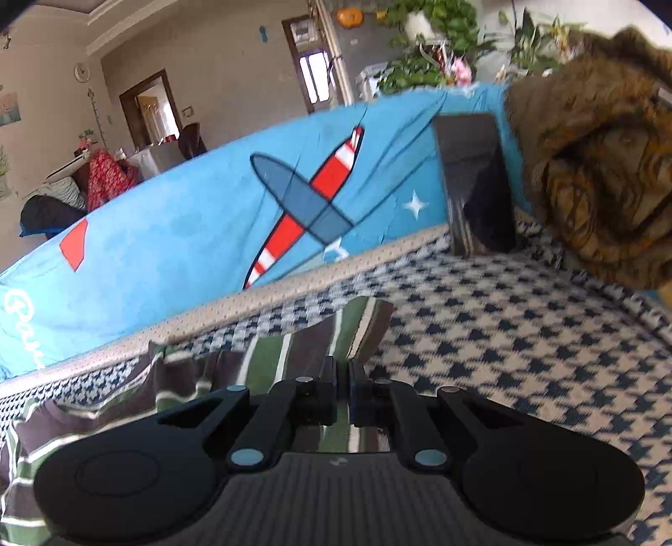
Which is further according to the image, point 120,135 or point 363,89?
point 120,135

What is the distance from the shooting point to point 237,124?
349.5cm

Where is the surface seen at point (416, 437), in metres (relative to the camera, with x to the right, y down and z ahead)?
(0.017, 0.032, 0.062)

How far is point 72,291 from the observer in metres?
0.303

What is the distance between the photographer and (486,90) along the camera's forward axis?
288 millimetres

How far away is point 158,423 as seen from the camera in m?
0.062

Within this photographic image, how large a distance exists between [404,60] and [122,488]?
5.138ft

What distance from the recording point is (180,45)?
9.141ft

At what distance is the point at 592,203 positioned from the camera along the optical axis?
0.447 feet

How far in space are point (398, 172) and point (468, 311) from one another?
0.563 ft

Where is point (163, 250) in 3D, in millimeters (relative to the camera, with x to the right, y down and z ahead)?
(-196, -46, 310)

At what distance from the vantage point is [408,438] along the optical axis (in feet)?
0.205

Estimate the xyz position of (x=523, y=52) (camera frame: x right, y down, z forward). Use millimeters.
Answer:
(596, -769, 648)

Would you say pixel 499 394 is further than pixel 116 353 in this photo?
No

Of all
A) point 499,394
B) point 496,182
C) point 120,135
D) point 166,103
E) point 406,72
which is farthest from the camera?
point 166,103

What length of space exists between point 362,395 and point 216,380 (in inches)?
6.72

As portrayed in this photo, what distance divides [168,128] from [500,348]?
478.9 cm

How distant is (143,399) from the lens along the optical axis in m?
0.229

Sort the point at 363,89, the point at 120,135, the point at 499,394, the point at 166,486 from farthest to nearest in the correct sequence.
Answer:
the point at 120,135
the point at 363,89
the point at 499,394
the point at 166,486

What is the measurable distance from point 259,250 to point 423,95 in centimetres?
26.1

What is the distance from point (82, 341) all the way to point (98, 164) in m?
1.633

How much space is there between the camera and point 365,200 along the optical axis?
320mm

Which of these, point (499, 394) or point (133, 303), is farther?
point (133, 303)
